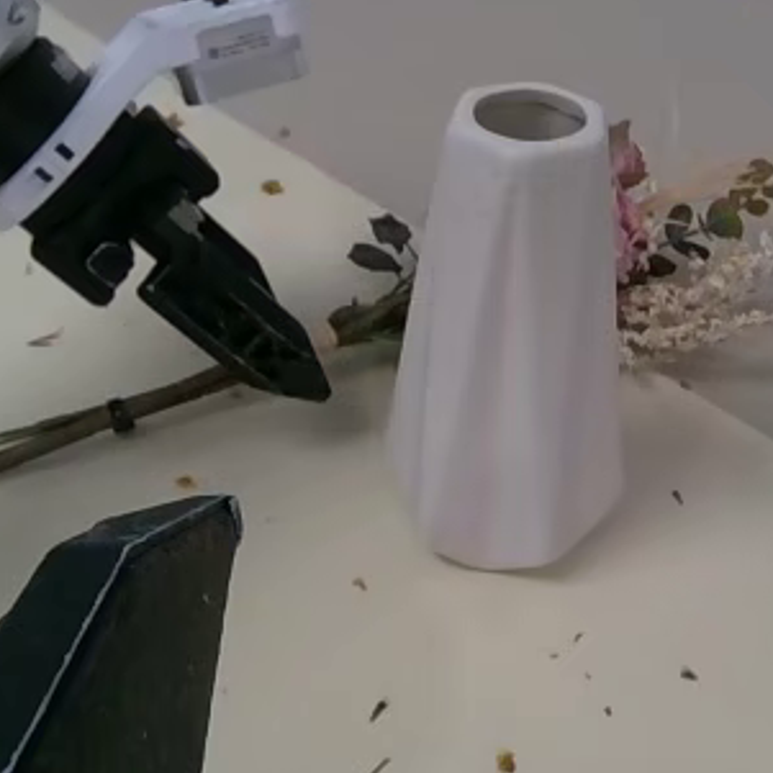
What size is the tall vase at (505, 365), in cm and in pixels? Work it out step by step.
Real size: about 15.0 cm
Edge pixels: (505, 86), (505, 568)
Size in the image = 568 - 86 = 482 px
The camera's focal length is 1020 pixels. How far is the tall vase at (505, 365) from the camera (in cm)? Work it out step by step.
Depth = focal length * real size / size in the image = 1020 * 15.0 / 482 = 31.7 cm
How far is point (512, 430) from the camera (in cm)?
30.1
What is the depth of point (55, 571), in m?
0.07
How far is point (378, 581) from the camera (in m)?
0.34
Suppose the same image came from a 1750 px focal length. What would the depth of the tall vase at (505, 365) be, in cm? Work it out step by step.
Depth = focal length * real size / size in the image = 1750 * 15.0 / 482 = 54.5 cm
